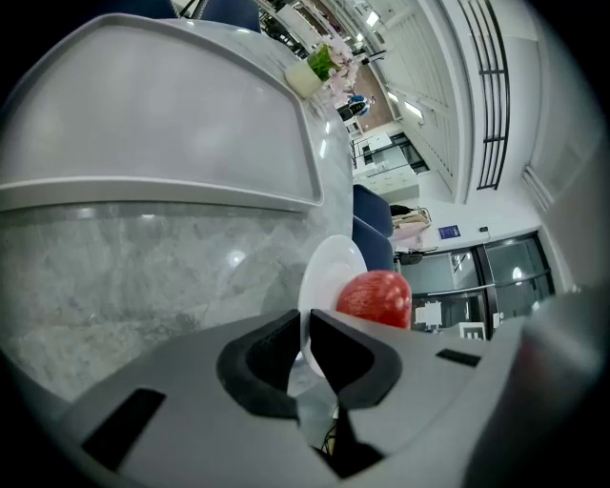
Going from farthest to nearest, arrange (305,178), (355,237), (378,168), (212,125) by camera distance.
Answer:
(378,168) > (355,237) > (305,178) > (212,125)

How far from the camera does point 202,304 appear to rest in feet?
0.33

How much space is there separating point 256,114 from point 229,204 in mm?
149

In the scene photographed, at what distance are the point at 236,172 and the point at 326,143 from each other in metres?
0.36

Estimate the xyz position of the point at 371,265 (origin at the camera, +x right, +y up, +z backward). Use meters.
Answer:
(0.206, -0.075, -0.412)

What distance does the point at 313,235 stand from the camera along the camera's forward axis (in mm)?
246

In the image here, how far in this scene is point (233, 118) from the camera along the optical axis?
0.13 meters

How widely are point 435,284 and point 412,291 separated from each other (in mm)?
522

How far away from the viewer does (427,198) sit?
9.912 feet

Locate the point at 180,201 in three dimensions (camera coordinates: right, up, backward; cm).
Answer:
(-10.1, 3.2, -9.5)

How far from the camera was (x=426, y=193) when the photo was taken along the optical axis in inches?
121.55

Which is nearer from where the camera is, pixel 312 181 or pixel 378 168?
pixel 312 181

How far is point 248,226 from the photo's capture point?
0.15 m

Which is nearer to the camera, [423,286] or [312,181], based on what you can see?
[312,181]

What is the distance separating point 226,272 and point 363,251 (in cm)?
41.4

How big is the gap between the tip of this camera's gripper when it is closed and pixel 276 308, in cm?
7.0

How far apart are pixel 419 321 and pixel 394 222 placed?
214.4 centimetres

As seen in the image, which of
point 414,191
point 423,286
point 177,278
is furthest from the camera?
point 414,191

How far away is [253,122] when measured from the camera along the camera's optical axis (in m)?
0.16

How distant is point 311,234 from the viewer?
242mm

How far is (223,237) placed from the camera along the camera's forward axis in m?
0.13

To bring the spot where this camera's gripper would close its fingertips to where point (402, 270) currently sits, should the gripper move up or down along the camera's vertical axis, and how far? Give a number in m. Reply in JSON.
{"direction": "down", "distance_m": 0.634}

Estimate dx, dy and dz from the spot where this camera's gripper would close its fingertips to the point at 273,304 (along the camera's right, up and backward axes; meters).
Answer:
(-0.044, -0.021, -0.048)

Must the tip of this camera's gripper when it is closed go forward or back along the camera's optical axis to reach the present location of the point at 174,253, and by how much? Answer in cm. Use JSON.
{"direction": "back", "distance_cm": 2.0}

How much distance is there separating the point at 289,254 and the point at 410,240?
3534mm

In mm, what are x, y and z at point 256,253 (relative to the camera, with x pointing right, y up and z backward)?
(-52, -13, -154)

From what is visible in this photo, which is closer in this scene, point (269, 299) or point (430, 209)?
point (269, 299)
